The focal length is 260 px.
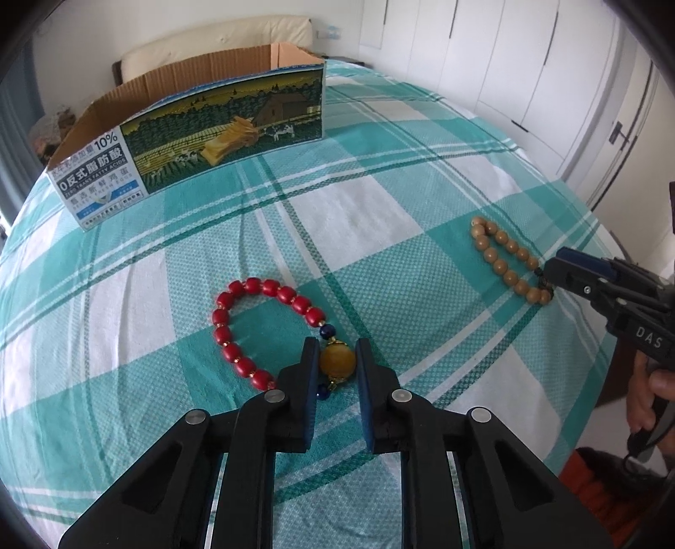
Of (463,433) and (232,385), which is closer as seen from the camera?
(463,433)

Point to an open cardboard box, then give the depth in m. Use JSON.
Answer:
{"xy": [190, 139], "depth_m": 0.175}

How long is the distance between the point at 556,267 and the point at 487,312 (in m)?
0.064

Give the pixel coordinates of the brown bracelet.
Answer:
(506,262)

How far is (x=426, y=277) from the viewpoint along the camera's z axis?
0.514 ft

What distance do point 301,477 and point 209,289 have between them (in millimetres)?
116

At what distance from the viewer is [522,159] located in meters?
0.284

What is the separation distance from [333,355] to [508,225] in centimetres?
19.6

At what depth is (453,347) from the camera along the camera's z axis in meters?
0.132

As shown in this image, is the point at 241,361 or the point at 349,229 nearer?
the point at 241,361

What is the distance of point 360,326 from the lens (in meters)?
0.137

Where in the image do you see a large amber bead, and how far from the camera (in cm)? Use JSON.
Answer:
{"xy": [337, 361], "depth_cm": 11.1}

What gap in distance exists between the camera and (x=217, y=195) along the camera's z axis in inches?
7.52

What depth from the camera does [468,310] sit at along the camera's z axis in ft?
0.478

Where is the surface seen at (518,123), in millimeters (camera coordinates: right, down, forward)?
(1264, -1073, 1216)

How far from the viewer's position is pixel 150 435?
0.092 m

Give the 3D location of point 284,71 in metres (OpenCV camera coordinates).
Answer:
(-0.043, -0.176, 0.165)

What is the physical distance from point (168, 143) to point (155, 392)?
0.190m

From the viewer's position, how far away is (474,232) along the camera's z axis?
176mm

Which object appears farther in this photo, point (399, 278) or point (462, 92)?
point (462, 92)

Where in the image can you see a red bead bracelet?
[257,321]
